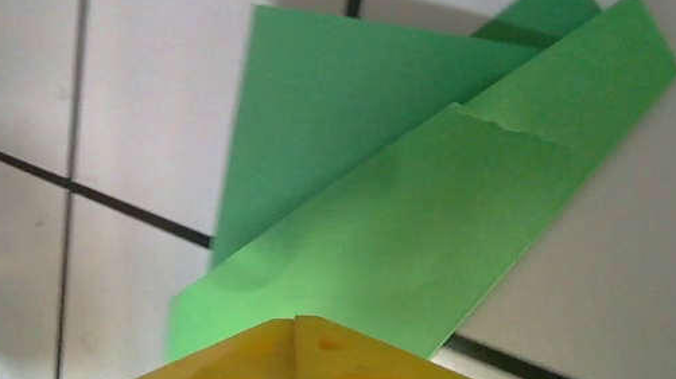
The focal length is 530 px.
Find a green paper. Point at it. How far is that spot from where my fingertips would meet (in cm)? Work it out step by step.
Where the fingertips would meet: at (294, 346), depth ~ 9.3 cm
Green paper: at (397, 249), depth ~ 10.3 cm
Forward = object depth - fingertip depth = 10.3 - 9.3 = 1.0 cm
Right of the fingertips ~ 2.0 cm
Down from the fingertips ~ -1.5 cm
Straight-line distance = sqrt(forward**2 + right**2 + down**2) = sqrt(1.0**2 + 2.0**2 + (-1.5)**2) = 2.7 cm
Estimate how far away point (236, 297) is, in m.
0.128
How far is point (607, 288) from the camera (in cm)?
8.5
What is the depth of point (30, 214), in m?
0.196
